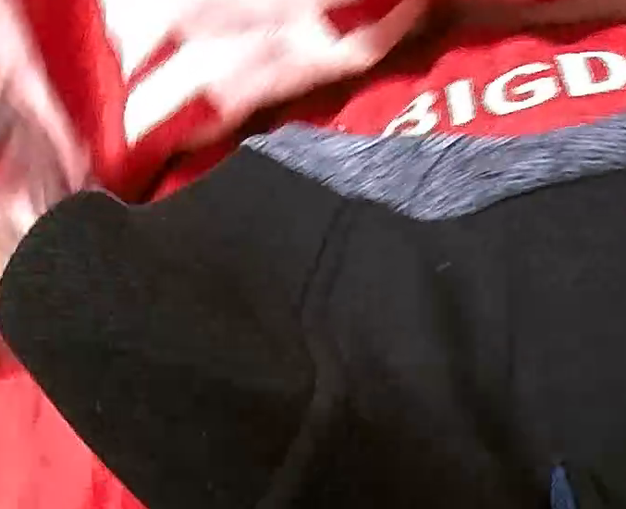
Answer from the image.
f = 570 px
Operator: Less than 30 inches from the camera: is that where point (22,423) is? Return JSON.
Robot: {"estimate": true}
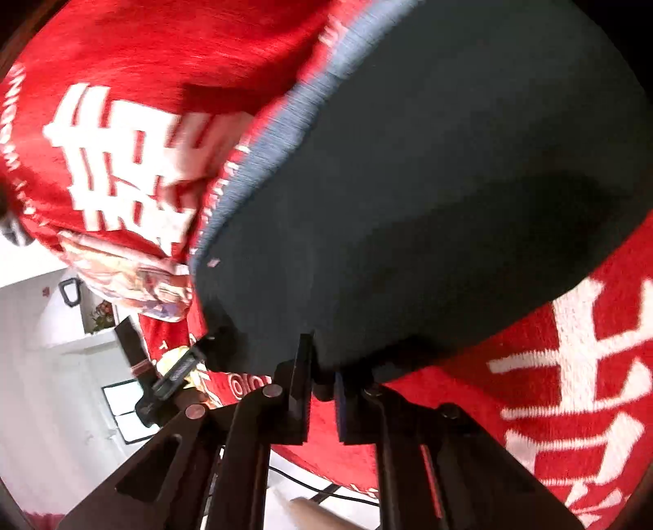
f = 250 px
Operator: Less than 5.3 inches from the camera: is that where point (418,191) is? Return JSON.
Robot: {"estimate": true}
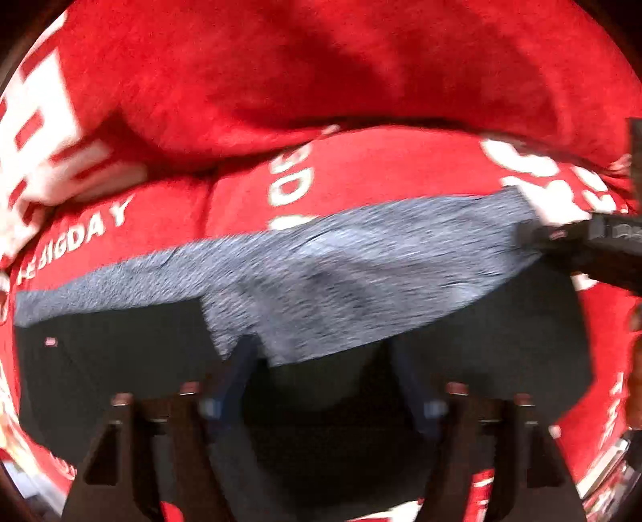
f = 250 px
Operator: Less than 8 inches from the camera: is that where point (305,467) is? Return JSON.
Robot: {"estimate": true}
